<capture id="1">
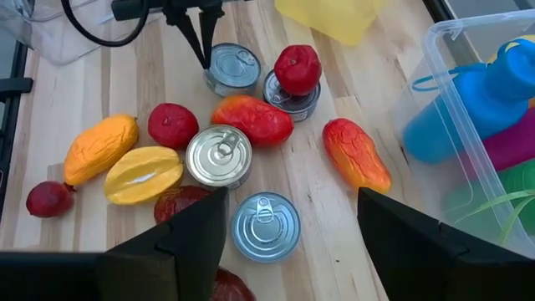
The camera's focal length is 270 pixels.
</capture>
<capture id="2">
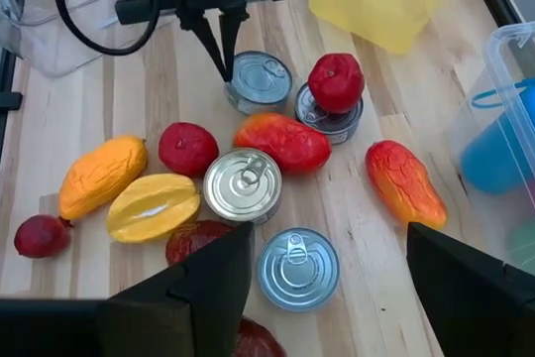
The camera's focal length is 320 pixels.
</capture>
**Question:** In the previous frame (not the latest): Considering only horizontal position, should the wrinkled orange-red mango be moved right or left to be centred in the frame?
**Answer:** left

